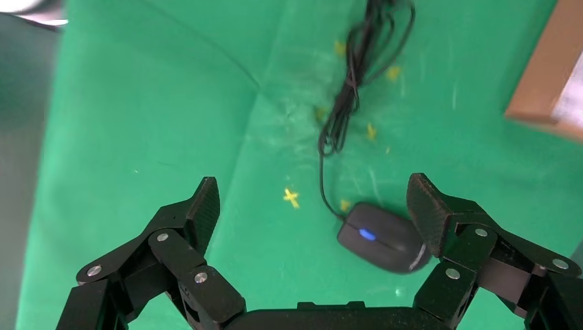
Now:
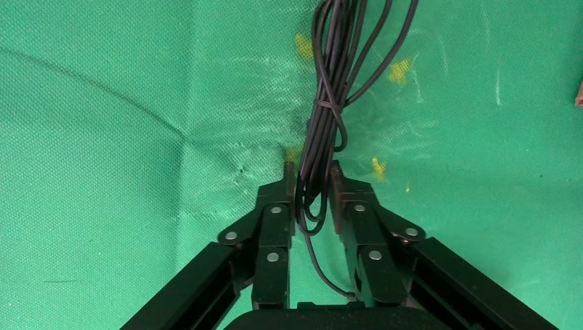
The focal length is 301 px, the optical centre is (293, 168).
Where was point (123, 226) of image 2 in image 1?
[212, 136]
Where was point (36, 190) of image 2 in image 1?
[171, 103]
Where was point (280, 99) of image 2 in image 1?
[320, 76]
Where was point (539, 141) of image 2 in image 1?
[478, 136]
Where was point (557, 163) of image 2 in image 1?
[490, 154]
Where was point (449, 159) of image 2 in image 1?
[417, 136]
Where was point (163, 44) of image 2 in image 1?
[261, 32]
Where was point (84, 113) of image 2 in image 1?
[208, 63]
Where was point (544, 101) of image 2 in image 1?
[484, 109]
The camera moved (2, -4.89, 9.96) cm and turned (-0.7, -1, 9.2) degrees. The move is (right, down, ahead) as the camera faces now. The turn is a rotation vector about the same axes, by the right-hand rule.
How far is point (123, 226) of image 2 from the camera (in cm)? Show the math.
In image 1: (212, 136)
Lens distortion: small
Without the rotation = (212, 136) rotated by (0.7, 1, -9.2) degrees = (213, 145)
Shift in x = 213 − 123 = 90 px
Pixels from centre = 213 − 293 = -80 px
Depth = (focal length × move right − pixels from centre × move ahead) ÷ shift = (301 × 2 − (-80) × 9.96) ÷ 90 = (602 − (-796.8)) ÷ 90 = 1398.8 ÷ 90 = 15.5 cm
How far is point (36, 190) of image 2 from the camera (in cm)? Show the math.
In image 1: (171, 103)
Lens distortion: small
Without the rotation = (171, 103) rotated by (0.7, 1, -9.2) degrees = (168, 119)
Shift in x = 168 − 36 = 132 px
Pixels from centre = 168 − 293 = -125 px
Depth = (focal length × move right − pixels from centre × move ahead) ÷ shift = (301 × 2 − (-125) × 9.96) ÷ 132 = (602 − (-1245)) ÷ 132 = 1847 ÷ 132 = 14.0 cm
